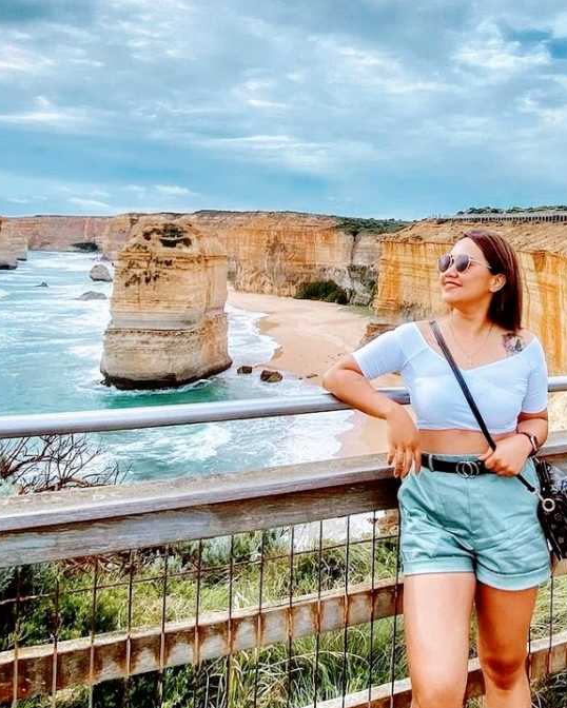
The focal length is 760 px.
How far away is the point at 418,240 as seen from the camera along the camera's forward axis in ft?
150

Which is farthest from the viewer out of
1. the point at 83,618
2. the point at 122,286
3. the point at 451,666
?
the point at 122,286

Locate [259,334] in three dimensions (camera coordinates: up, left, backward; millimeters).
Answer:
(1407, 1669, -55368)

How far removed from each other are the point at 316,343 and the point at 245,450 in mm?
27824

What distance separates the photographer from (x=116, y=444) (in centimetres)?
2301

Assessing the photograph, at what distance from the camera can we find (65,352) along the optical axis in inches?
1752

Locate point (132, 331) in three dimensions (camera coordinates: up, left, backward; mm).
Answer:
(1041, 6931, -35591)

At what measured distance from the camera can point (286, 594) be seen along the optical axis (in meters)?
3.87

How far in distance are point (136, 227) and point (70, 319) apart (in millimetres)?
25183

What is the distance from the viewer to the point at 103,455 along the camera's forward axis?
1864 cm

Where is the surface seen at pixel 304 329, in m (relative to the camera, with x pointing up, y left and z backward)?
(1.88, -1.61, -57.86)

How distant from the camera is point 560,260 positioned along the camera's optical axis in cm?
2436

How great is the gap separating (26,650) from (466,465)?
108cm

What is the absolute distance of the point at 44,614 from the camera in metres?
3.18

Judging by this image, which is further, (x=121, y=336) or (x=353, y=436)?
(x=121, y=336)

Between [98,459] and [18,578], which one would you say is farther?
[98,459]

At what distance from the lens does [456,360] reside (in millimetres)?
1836

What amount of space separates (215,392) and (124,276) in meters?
6.71

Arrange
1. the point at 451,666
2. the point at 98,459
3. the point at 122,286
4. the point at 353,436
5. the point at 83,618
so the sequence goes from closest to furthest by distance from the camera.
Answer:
the point at 451,666 → the point at 83,618 → the point at 98,459 → the point at 353,436 → the point at 122,286

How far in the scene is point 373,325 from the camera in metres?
42.3

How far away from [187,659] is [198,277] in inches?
1358

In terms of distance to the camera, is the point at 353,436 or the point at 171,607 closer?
the point at 171,607

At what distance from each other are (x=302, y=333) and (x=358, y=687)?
51.5m
